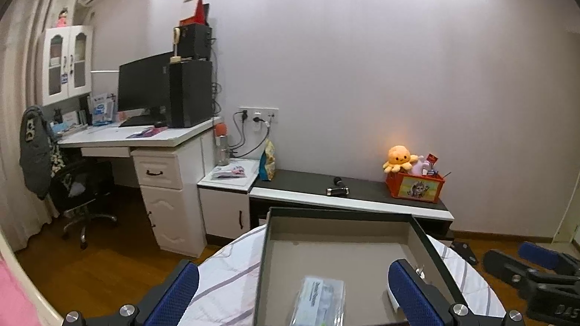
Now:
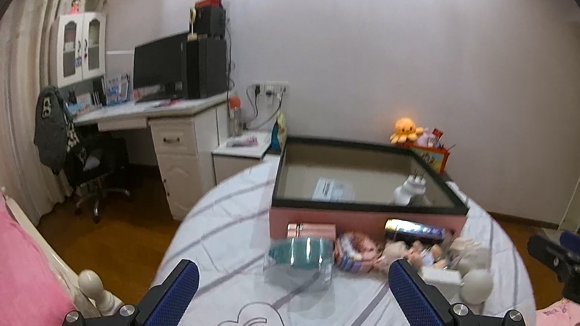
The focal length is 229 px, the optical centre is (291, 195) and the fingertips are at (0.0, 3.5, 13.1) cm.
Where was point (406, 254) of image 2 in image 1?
out of view
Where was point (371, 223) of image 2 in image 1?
out of view
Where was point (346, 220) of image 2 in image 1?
out of view
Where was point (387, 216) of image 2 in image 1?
out of view
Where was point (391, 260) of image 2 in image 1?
out of view
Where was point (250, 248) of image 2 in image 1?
out of view
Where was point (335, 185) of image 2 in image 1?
[324, 286]
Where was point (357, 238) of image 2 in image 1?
out of view
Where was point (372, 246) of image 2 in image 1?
out of view
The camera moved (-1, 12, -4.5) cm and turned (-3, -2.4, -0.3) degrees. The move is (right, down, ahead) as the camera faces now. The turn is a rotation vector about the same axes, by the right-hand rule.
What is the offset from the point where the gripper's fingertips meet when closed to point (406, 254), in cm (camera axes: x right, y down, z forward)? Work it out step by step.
Match in image 1: out of view, so can't triangulate
Depth by eye ≈ 22.5 cm
Right of the camera ≈ 12.6 cm
Down from the camera ≈ 6.6 cm
From the fingertips = (right, down, depth) - fingertips = (12.6, 6.6, 22.5) - (0.0, 3.5, 13.1) = (12.6, 3.1, 9.4) cm
Would the fingertips close on that exact spot? no
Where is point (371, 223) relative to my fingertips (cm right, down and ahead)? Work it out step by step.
Match in image 1: out of view, so can't triangulate
Depth by eye ≈ 26.6 cm
Right of the camera ≈ 9.8 cm
Down from the camera ≈ 3.4 cm
From the fingertips = (right, down, depth) - fingertips = (9.8, 3.4, 26.6) - (0.0, 3.5, 13.1) = (9.8, -0.1, 13.5) cm
Would the fingertips close on that exact spot? no
